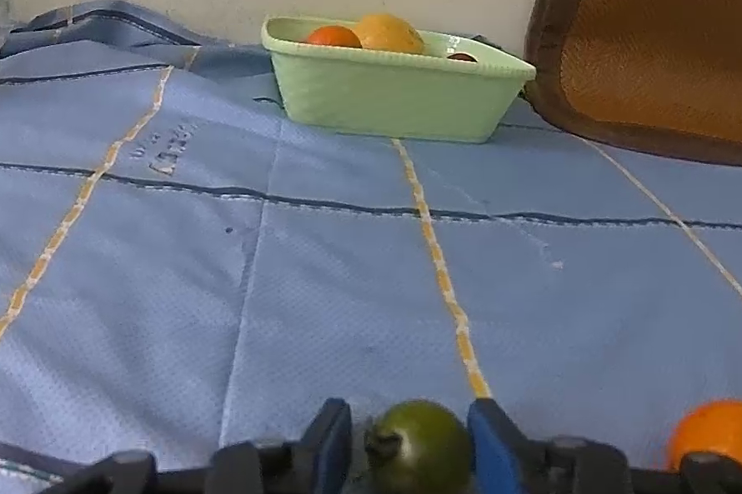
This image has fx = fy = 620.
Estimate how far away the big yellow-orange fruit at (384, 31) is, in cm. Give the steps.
Actual size ≈ 4.8 cm
Edges: (355, 28), (420, 36)
Size in the image = √((420 - 355)² + (36 - 28)²) = 65 px
Depth = focal length · actual size / size in the image = 620 · 4.8 / 65 = 45.8 cm
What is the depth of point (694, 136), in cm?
49.4
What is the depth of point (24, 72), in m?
0.375
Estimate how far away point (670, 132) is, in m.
0.491
